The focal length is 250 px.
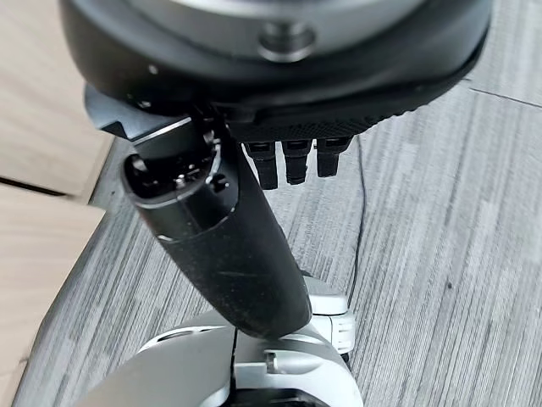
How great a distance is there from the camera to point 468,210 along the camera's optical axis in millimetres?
531

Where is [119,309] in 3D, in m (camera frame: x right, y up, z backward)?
(-0.336, -0.216, -0.565)

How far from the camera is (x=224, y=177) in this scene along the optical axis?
0.063 meters

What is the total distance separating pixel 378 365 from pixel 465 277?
0.817 ft

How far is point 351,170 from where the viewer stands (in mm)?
560

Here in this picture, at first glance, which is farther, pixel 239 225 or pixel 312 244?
pixel 312 244

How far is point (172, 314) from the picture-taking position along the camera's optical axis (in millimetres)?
556

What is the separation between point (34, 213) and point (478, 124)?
919 millimetres

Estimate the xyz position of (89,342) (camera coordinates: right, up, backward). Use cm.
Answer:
(-40.1, -28.8, -55.9)

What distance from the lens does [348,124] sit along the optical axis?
59 millimetres

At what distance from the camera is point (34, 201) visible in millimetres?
466

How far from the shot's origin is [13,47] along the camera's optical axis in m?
0.383

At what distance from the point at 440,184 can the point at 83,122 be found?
76.7cm

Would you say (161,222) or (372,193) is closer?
(161,222)

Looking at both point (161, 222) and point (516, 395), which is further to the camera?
point (516, 395)

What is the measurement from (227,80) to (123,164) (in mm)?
36

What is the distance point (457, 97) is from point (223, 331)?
2.265 feet

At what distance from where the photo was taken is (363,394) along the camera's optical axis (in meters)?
0.501

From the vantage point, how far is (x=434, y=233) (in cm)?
53.2

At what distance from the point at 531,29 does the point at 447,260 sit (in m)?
0.586

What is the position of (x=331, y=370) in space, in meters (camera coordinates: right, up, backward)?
(0.029, -0.078, -0.125)
